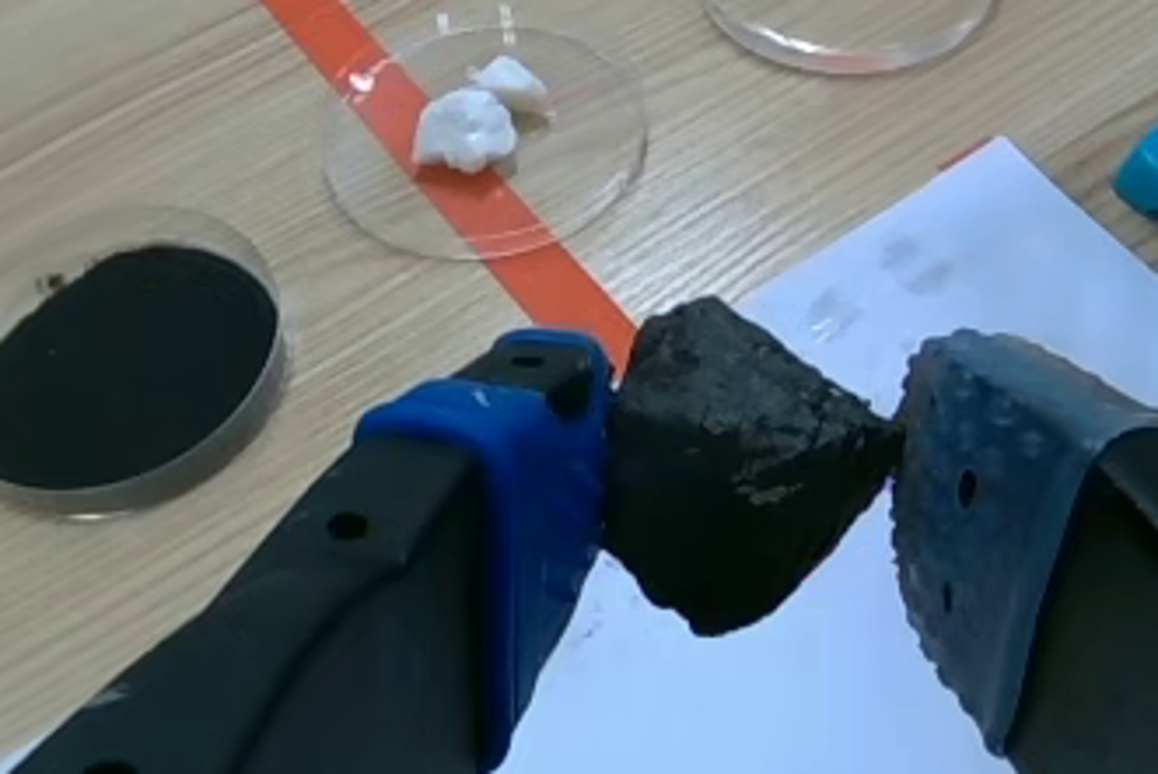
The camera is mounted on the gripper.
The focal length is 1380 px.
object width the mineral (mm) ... 28
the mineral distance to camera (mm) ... 138
